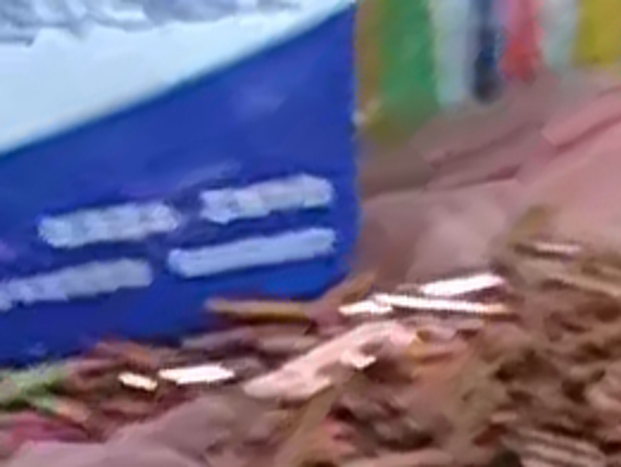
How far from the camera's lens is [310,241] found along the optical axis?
97.4cm

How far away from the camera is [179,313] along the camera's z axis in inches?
37.30

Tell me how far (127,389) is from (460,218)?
267mm

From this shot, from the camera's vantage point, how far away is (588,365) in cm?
89.1

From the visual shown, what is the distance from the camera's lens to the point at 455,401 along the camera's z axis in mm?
877

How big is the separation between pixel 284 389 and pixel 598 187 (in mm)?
345

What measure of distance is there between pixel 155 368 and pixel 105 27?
183mm

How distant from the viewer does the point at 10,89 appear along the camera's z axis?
0.890 m

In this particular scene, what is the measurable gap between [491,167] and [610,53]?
0.110 m

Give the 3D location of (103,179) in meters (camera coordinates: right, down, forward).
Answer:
(-0.124, -0.032, 1.063)

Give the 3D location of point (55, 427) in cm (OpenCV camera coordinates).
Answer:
(-13.3, 10.2, 93.1)

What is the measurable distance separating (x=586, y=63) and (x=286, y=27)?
0.931 feet

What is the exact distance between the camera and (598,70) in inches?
44.86

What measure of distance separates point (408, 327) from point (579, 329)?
0.089m

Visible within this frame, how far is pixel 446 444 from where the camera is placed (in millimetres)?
860

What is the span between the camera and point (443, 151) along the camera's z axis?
1135 mm

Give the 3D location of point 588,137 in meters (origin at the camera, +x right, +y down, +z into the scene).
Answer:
(0.177, -0.062, 1.151)

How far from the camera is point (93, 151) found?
1.057 meters
